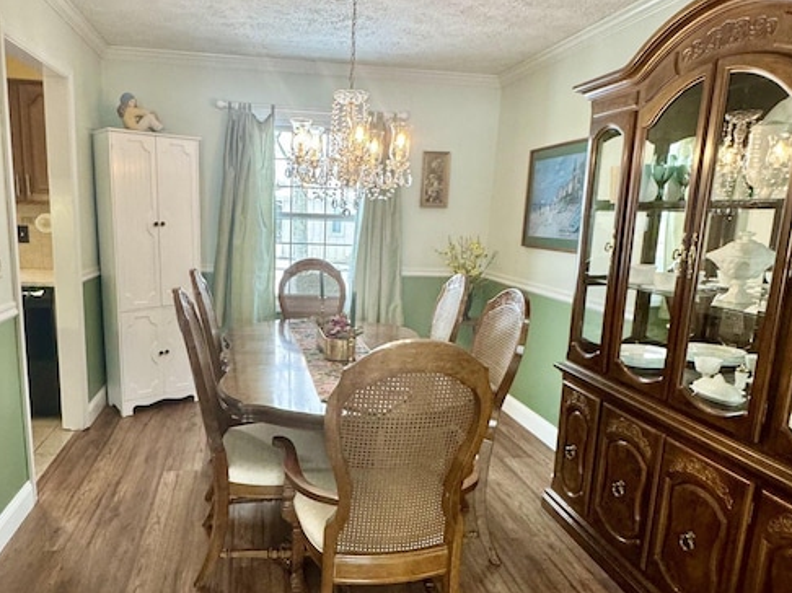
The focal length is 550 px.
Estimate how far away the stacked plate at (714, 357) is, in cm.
188.0
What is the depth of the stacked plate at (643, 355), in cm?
218.5
